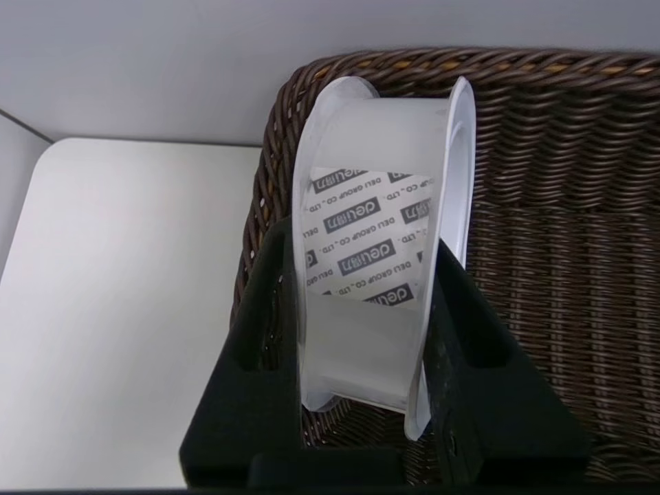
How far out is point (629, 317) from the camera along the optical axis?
23.6cm

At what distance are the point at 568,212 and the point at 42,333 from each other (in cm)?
35.4

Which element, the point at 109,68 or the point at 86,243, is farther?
the point at 86,243

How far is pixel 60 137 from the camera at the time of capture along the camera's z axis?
351mm

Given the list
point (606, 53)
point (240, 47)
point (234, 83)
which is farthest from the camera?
point (234, 83)

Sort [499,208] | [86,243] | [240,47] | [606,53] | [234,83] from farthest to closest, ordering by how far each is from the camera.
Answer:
[86,243] → [499,208] → [234,83] → [240,47] → [606,53]

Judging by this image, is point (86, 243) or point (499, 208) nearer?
point (499, 208)

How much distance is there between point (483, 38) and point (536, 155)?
2.71 inches

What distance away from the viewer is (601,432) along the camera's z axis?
225 mm

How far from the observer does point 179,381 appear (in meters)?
0.282

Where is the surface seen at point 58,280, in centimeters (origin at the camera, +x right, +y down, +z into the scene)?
(-19.9, 2.4, 31.7)

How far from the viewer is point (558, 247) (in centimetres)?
25.1

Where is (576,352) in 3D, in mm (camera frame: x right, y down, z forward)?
(130, 55, 236)

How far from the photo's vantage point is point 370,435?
0.222m

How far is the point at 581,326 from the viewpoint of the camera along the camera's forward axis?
0.239 meters

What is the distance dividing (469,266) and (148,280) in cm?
21.1

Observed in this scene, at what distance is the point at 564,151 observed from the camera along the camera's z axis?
0.701 feet

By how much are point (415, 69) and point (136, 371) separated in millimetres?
249

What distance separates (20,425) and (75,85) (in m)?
0.229

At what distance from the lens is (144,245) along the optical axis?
312 millimetres

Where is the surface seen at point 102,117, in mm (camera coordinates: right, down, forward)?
(-161, -91, 307)

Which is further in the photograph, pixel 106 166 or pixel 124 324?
pixel 106 166

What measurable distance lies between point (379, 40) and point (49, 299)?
0.285m
